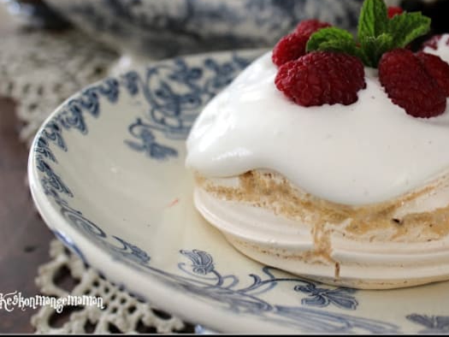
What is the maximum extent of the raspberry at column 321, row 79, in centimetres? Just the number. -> 2.4
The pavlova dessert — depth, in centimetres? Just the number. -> 25.4
